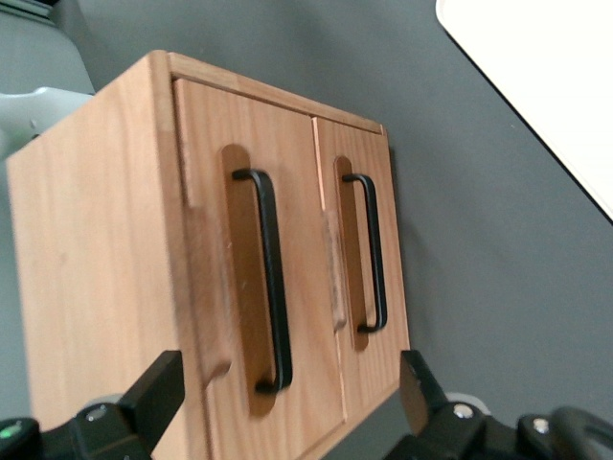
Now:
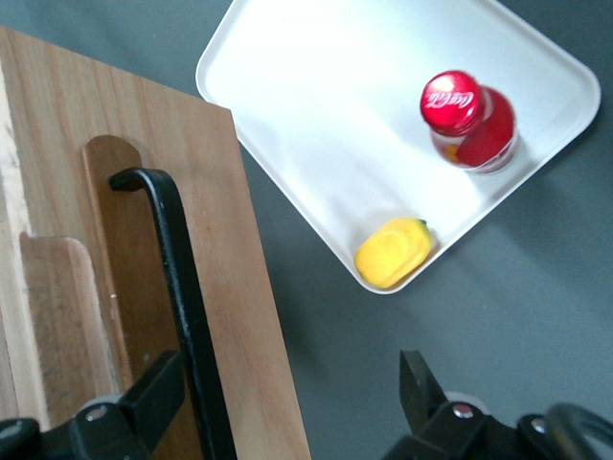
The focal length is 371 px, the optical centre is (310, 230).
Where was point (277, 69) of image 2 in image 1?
out of view
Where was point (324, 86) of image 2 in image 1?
out of view
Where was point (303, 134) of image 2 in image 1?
[583, 70]
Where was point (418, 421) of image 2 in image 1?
on the gripper
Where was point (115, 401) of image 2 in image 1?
on the gripper
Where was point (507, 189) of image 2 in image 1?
out of view
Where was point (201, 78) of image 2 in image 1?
[443, 0]
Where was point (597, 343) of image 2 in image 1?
out of view
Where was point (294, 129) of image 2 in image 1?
[571, 64]
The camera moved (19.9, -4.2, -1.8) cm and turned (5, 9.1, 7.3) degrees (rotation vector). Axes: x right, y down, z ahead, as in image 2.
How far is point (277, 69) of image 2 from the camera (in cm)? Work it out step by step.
In image 1: out of view, so can't triangulate
Depth by eye ≈ 44.2 cm
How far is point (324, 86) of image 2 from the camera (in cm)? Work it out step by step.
In image 1: out of view, so can't triangulate
Depth by eye ≈ 41.5 cm
